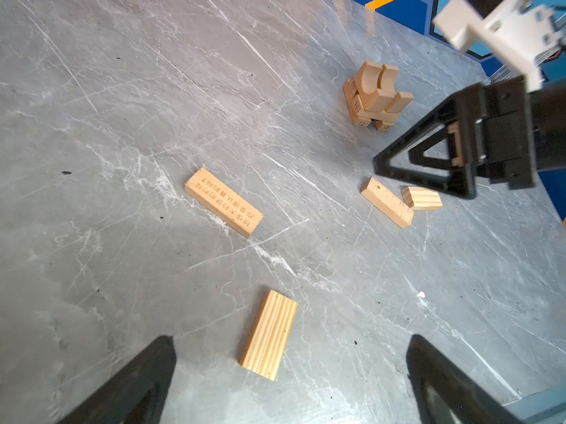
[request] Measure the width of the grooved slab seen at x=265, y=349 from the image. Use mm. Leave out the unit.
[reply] 31
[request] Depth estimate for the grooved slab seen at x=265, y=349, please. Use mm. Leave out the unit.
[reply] 199
